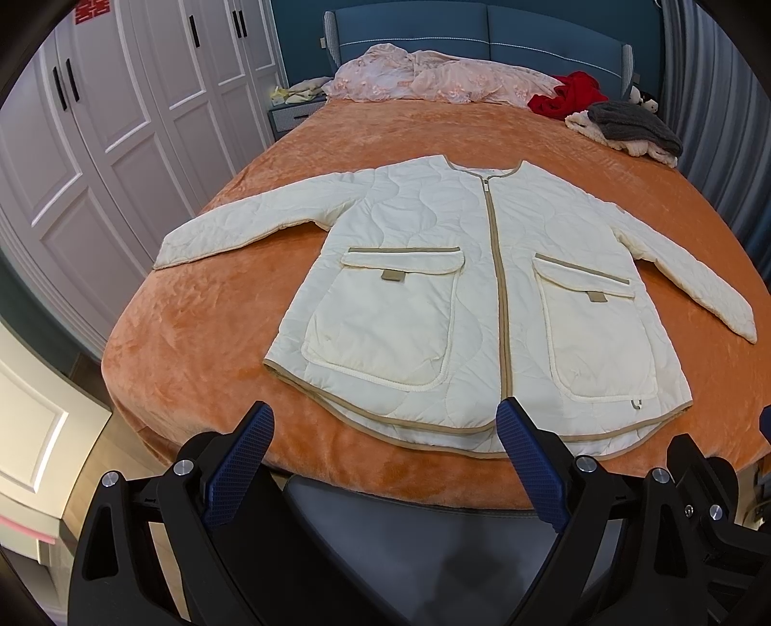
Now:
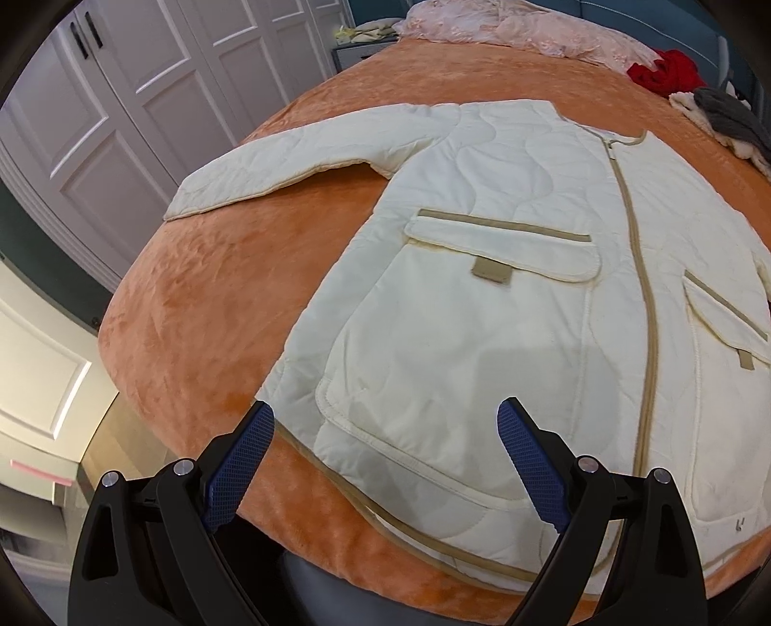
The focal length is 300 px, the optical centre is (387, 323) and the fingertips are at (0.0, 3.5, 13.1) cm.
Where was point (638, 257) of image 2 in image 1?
[496, 252]
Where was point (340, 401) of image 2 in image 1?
[315, 350]
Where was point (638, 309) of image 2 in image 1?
[491, 281]
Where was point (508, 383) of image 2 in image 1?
[404, 326]
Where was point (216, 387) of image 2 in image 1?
[229, 368]
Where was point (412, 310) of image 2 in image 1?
[349, 300]
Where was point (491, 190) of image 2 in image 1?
[393, 230]
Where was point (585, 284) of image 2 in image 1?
[453, 274]
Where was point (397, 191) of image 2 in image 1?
[334, 238]
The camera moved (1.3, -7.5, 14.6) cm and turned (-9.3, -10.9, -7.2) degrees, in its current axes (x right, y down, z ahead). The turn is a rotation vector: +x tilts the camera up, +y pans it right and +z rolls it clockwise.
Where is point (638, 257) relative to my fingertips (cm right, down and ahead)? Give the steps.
Same point in image 1: (496, 252)
Lens distortion: too large to triangulate
Estimated depth ≈ 19.1 cm
Right of the camera ≈ 22.3 cm
Down from the camera ≈ -5.8 cm
From the fingertips = (right, down, depth) - fingertips = (22.3, -5.8, 19.1) - (0.0, 3.5, 13.1) = (22.3, -9.3, 6.0) cm
Between the fingers? no
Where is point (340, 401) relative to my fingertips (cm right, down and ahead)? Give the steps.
Same point in image 1: (315, 350)
Lens distortion: small
Corrected for the turn = (315, 350) rotated by (9.3, 10.9, 7.2) degrees = (374, 296)
Disparity in y = 296 - 401 = -105 px
Pixels from centre = 296 - 323 = -27 px
Depth = (focal length · move down - pixels from centre · move ahead) / disparity = (300 · (-7.5) - (-27) · 14.6) / (-105) = (-2250 - (-394.2)) / (-105) = -1855.8 / (-105) = 17.7 cm
Right of the camera ≈ -2.9 cm
Down from the camera ≈ 4.7 cm
From the fingertips = (right, down, depth) - fingertips = (-2.9, 4.7, 17.7) - (0.0, 3.5, 13.1) = (-2.9, 1.2, 4.6) cm
Between the fingers? no
